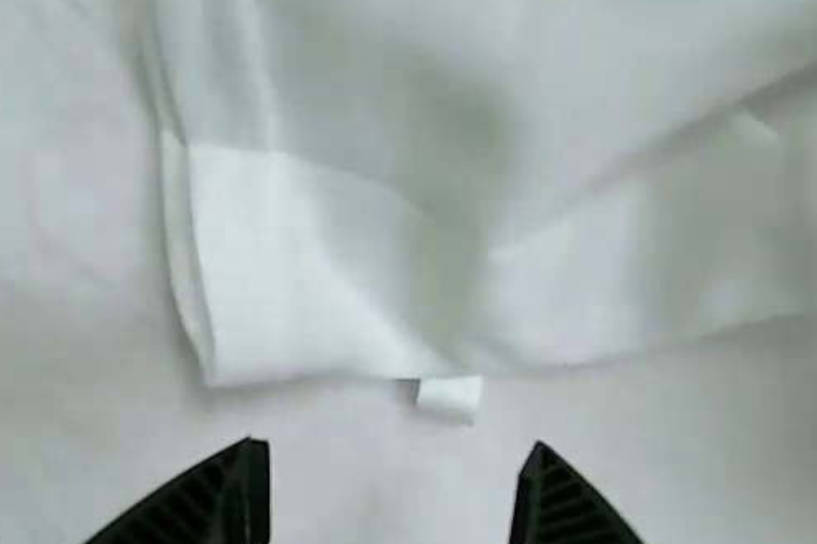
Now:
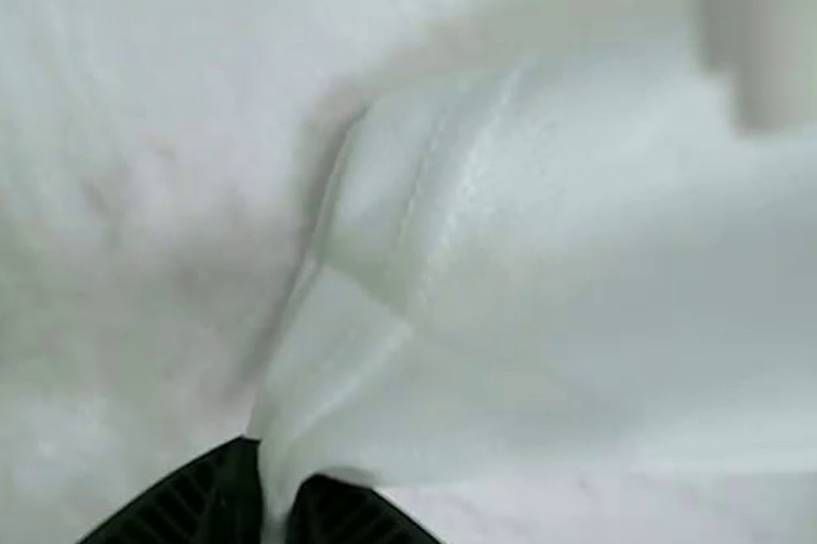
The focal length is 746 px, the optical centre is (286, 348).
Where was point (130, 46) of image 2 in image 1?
out of view
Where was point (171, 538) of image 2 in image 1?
on the gripper
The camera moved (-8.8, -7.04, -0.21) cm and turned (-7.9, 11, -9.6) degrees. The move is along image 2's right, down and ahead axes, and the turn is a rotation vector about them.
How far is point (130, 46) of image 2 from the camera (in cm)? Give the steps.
In image 1: out of view, so can't triangulate
Estimated depth ~ 10.1 cm
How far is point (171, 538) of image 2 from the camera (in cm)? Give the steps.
In image 1: it moves with the camera, so can't triangulate
Estimated depth ~ 10.5 cm
